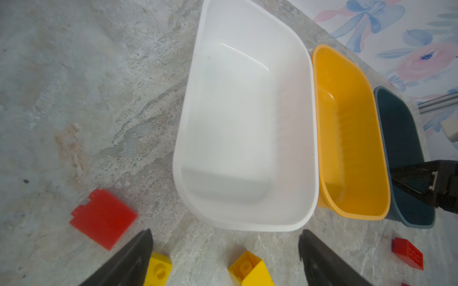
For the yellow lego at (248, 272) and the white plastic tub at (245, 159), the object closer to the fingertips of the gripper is the yellow lego.
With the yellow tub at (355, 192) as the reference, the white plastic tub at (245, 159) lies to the left in the picture.
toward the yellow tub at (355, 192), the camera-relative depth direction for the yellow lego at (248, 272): farther
